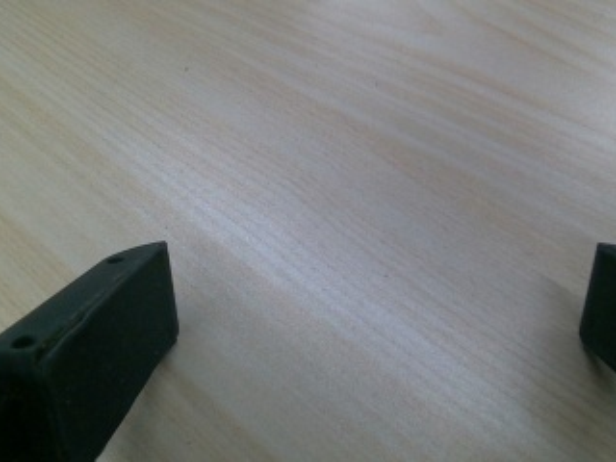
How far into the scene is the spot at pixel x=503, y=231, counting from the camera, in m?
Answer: 0.111 metres
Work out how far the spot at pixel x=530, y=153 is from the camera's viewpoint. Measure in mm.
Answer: 120 millimetres
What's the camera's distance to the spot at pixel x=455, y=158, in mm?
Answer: 122 millimetres
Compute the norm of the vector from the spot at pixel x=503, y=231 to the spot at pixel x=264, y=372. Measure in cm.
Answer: 7.3 centimetres
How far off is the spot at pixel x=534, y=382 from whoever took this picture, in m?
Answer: 0.094 metres
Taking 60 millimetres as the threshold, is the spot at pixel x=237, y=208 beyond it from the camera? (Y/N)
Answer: Y
